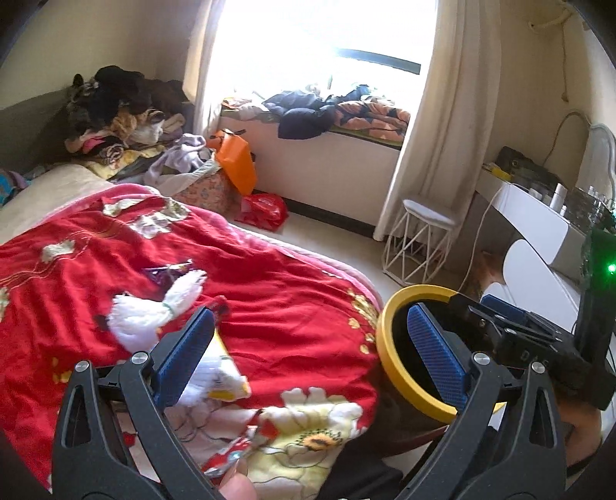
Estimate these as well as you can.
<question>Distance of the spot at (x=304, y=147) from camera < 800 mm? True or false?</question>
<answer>false</answer>
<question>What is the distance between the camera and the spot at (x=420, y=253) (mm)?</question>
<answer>approx. 1440 mm</answer>
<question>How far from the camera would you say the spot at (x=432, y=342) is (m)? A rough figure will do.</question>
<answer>approx. 0.08 m</answer>
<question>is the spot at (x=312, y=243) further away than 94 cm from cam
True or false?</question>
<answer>true</answer>
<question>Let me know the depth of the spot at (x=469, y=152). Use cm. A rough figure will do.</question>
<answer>approx. 106 cm</answer>
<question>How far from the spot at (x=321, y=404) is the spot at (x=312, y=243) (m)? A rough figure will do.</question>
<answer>approx. 1.27 m</answer>
